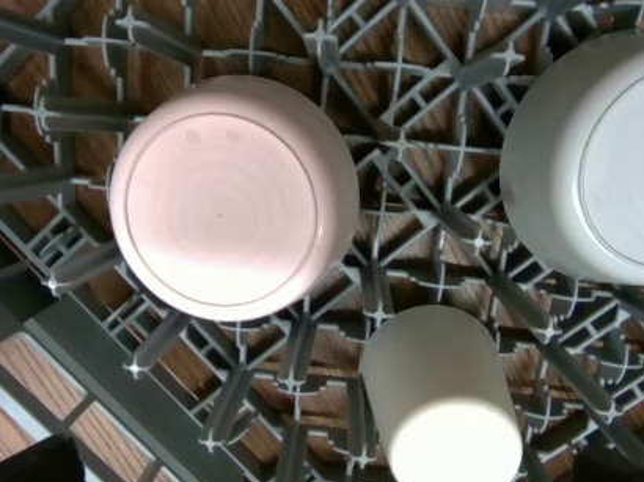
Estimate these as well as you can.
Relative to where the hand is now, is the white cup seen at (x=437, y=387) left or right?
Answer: Right.
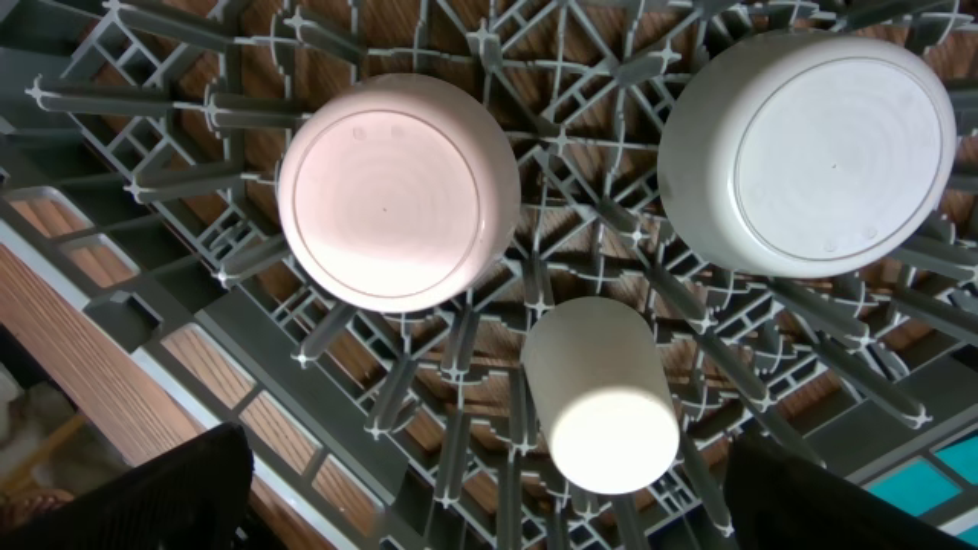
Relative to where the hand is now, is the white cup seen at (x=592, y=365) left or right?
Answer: Right.
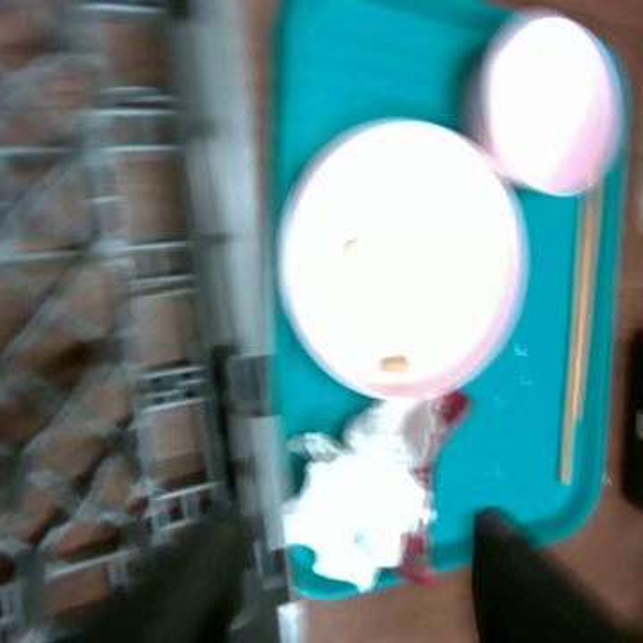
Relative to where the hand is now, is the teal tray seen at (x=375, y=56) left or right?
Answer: Right.
